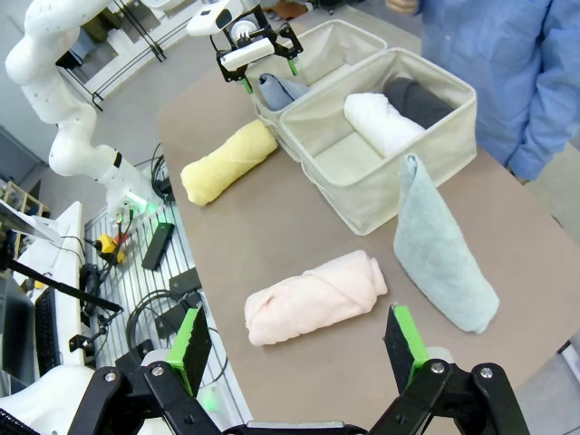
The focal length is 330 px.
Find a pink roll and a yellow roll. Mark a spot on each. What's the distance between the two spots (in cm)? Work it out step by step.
Pink roll: at (335, 292), depth ≈ 44.4 cm
Yellow roll: at (206, 177), depth ≈ 67.2 cm
Difference in the image plane ≈ 30.8 cm
Depth difference = 67.2 - 44.4 = 22.8 cm
Total distance = √(difference in the image plane² + depth difference²) = √(30.8² + 22.8²) = 38.3 cm
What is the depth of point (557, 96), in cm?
39.9
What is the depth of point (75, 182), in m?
2.946
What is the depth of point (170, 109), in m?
1.014
